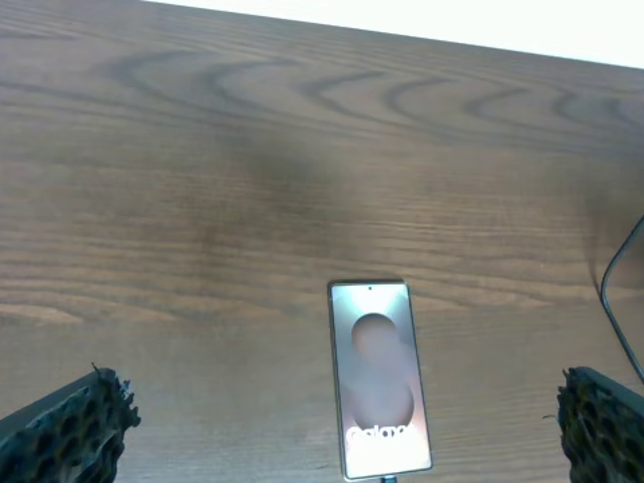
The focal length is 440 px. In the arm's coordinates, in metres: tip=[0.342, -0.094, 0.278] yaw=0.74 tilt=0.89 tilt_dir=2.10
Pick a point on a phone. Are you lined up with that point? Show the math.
Phone: pixel (385, 447)
Spot straight below the gripper: (239, 417)
Offset right in the image ≈ 0.120 m
Offset up in the image ≈ -0.021 m
Image right, in the arm's axes = (cos(yaw), sin(yaw)) = (cos(0.74), sin(0.74)) = (0.738, 0.674)
Image up, in the arm's axes = (-sin(yaw), cos(yaw)) = (-0.674, 0.738)
Move = offset right × image right + offset up × image up = 0.120 × (0.738, 0.674) + (-0.021) × (-0.674, 0.738) = (0.103, 0.065) m
New position = tip + move = (0.342, -0.094) + (0.103, 0.065) = (0.445, -0.029) m
Distance to move = √(0.103² + 0.065²) = 0.122 m
Lined up (within 0.02 m)? 0.122 ≥ 0.02, so no
